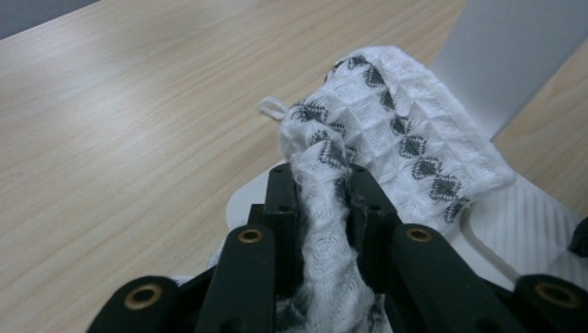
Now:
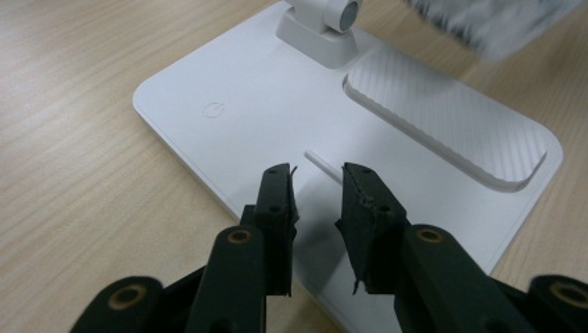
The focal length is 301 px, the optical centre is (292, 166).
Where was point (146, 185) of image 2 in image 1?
hidden
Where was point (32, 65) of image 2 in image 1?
[124, 146]
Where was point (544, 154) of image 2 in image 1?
out of view
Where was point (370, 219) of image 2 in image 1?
on the gripper
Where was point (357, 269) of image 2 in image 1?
on the gripper
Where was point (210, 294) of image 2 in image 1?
on the gripper
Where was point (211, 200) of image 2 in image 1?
out of view
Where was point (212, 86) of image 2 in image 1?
hidden
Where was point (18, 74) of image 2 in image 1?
[112, 156]
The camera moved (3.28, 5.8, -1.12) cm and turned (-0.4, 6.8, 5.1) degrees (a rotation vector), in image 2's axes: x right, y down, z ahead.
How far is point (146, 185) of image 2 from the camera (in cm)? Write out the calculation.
Same point in image 1: hidden, so can't triangulate
Depth by eye ≈ 13.5 cm
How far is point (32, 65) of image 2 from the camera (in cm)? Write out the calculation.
Same point in image 1: (124, 146)
Lens distortion: small
Without the rotation = (124, 146) rotated by (0.4, -6.8, -5.1) degrees = (72, 160)
Shift in y = 160 - 65 = 95 px
Pixels from centre = 160 - 166 = -6 px
Depth = (focal length · move down - pixels from centre · move ahead) / shift = (301 · 5.8 - (-6) · (-1.12)) / 95 = (1745.8 - 6.72) / 95 = 1739.08 / 95 = 18.3 cm
